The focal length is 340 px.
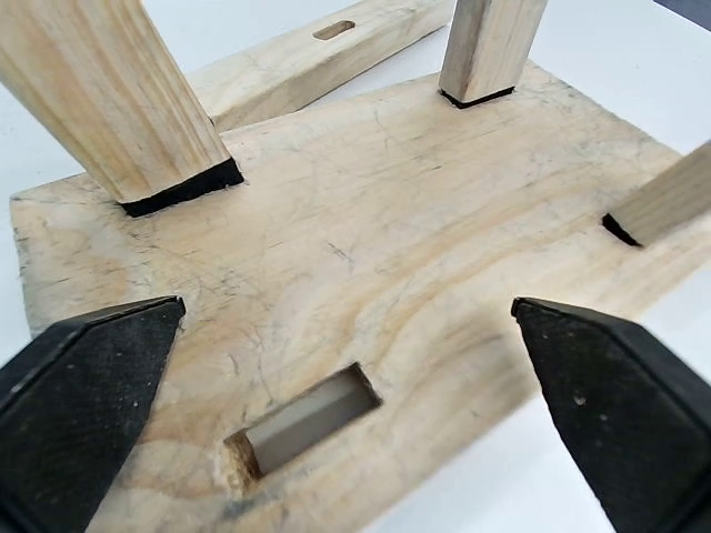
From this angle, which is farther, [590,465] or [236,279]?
[236,279]

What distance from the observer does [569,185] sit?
135 millimetres

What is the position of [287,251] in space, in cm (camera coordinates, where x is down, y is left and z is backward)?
(-1.2, 2.1, -11.1)

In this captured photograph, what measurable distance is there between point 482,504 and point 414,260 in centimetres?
7.0

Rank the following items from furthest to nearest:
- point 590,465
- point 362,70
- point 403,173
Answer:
point 362,70 > point 403,173 > point 590,465

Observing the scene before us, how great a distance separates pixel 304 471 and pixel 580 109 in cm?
19.5

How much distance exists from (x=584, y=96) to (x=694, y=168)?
0.084 m

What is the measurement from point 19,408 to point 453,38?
7.36 inches

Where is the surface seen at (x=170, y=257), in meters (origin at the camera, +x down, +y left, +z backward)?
(-0.010, 0.057, -0.107)

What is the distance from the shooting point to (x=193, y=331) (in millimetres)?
97

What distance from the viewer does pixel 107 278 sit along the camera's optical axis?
10.3 cm

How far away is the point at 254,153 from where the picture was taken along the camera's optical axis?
0.144 meters

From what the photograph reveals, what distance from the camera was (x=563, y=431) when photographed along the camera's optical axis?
7.6cm

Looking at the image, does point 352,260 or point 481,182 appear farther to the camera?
point 481,182

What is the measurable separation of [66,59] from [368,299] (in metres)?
0.100

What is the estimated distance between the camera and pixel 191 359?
0.093 metres

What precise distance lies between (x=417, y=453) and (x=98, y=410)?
74mm

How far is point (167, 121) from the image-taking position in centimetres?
11.1

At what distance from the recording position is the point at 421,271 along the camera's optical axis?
0.106 metres

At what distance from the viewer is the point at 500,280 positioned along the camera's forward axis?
0.368ft

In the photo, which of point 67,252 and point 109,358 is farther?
point 67,252

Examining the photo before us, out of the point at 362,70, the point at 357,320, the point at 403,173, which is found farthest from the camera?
the point at 362,70

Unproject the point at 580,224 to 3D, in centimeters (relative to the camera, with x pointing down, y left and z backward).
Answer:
(-2.4, -8.6, -12.6)
